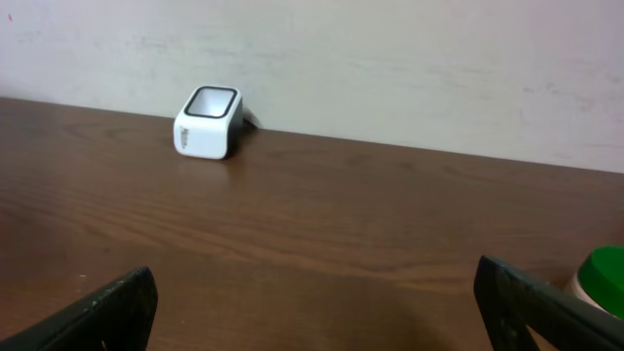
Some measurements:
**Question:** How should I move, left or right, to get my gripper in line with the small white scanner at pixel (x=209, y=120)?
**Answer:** Left.

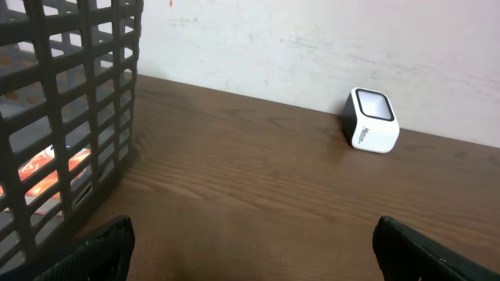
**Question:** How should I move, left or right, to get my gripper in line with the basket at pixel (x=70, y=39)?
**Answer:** Left.

